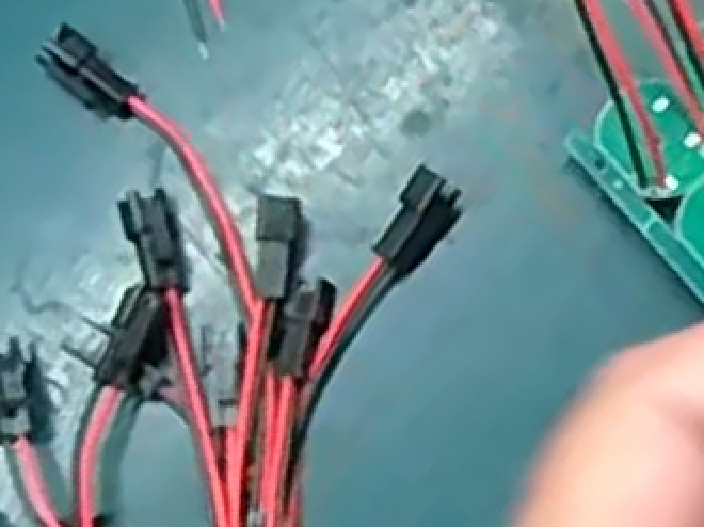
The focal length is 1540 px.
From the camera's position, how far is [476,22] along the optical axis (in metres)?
0.29

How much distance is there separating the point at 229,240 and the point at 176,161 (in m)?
0.02

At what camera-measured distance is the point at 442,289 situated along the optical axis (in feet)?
0.94

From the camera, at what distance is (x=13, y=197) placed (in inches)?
11.76

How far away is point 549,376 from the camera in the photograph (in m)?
0.28

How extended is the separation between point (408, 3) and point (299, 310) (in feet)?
0.21

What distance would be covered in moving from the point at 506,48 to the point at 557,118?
0.02 metres

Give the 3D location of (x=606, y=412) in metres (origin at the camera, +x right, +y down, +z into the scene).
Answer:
(0.032, 0.019, 0.194)

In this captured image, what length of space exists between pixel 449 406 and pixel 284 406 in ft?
0.10

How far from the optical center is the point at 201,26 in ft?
0.98

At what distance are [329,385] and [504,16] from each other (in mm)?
78

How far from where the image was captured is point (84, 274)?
294mm

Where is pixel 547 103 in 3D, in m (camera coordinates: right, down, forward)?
(0.037, -0.030, 0.289)

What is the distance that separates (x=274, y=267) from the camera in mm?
280

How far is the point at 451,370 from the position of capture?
286 mm

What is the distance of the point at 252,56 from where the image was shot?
0.30 metres

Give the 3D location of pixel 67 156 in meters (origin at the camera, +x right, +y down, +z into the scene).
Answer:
(-0.054, -0.020, 0.298)

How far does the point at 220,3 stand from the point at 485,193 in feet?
0.21
